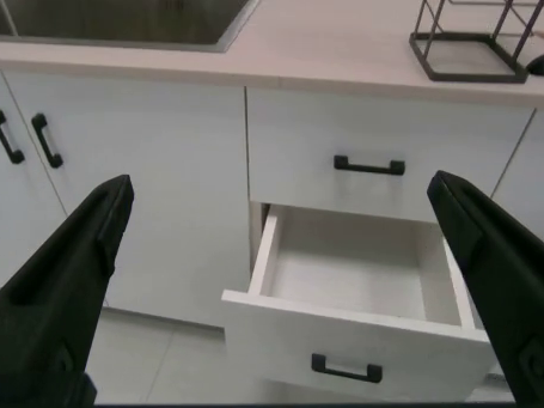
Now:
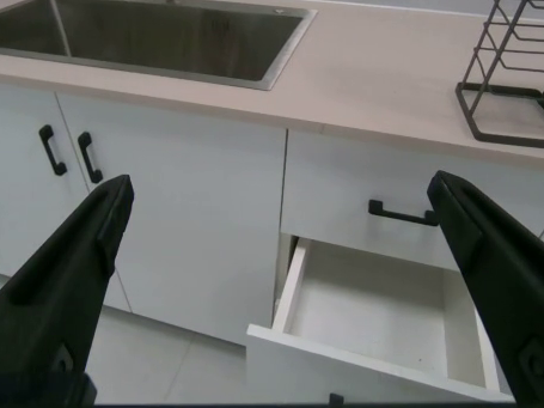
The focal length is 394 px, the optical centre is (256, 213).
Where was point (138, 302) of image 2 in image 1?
[114, 294]
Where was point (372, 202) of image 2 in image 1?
[337, 158]
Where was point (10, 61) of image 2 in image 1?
out of view
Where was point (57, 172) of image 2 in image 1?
[14, 161]
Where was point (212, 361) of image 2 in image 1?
[196, 349]
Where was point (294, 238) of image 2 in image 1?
[265, 206]
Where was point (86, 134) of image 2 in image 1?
[40, 116]
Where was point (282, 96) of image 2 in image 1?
[239, 56]
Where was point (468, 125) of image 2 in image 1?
[422, 68]
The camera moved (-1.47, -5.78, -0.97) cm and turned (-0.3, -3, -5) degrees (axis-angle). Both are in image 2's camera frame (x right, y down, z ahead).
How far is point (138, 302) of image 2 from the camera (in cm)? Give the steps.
Match in image 1: (114, 294)
Lens distortion: small
With the camera's turn undone = (114, 294) rotated by (0.3, 3, 5) degrees = (131, 279)
Shift in y = 279 - 302 = -23 px
Pixels from centre = 279 - 213 = 66 px
Depth = (focal length × move down - pixels from centre × move ahead) / shift = (394 × (-5.78) - 66 × (-0.97)) / (-23) = (-2277.32 - (-64.02)) / (-23) = -2213.3 / (-23) = 96.2 cm
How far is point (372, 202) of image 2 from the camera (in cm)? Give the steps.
Match in image 1: (337, 158)
Lens distortion: small
With the camera's turn undone = (337, 158) rotated by (0.3, 3, 5) degrees = (363, 163)
Shift in y = 163 - 202 = -39 px
Pixels from centre = 163 - 213 = -50 px
Depth = (focal length × move down - pixels from centre × move ahead) / shift = (394 × (-5.78) - (-50) × (-0.97)) / (-39) = (-2277.32 - 48.5) / (-39) = -2325.82 / (-39) = 59.6 cm
